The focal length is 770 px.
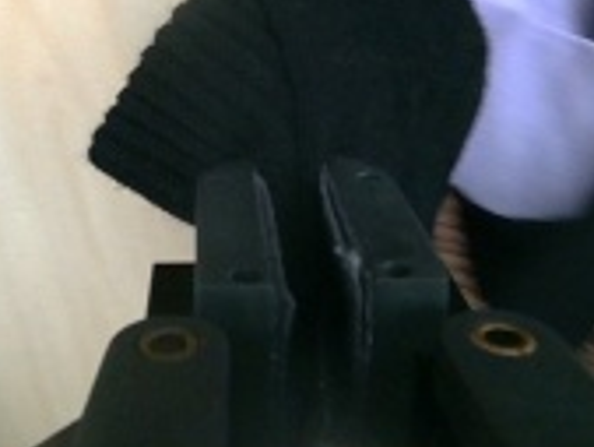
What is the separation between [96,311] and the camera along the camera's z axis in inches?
11.98

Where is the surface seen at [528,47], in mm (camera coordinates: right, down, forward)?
(75, -58, 254)

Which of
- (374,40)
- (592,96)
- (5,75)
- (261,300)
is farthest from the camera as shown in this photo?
(5,75)

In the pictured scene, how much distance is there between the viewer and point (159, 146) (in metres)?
0.146

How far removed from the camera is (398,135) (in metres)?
0.134

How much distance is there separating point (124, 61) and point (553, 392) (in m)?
0.250

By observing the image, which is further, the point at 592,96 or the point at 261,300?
the point at 592,96

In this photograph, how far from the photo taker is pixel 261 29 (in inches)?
5.22

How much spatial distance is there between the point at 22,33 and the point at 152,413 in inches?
10.07

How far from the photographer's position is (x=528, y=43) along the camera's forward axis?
0.834 feet

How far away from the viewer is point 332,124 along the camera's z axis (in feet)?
0.432

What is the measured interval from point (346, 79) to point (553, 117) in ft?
0.468

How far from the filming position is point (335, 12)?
5.12 inches

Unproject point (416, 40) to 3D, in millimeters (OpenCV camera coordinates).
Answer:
(20, -32, 133)

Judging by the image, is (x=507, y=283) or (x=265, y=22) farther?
(x=507, y=283)

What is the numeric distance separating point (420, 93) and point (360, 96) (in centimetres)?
1.1

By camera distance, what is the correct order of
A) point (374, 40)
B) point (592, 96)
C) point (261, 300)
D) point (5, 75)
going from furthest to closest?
1. point (5, 75)
2. point (592, 96)
3. point (374, 40)
4. point (261, 300)

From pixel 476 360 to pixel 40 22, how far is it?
0.844ft

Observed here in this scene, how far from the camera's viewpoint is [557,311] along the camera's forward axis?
0.262 m

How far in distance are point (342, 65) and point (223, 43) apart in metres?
0.023

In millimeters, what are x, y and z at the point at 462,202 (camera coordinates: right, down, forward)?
(56, -8, 272)

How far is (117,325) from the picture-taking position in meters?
0.305

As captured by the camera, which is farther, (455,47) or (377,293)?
(455,47)
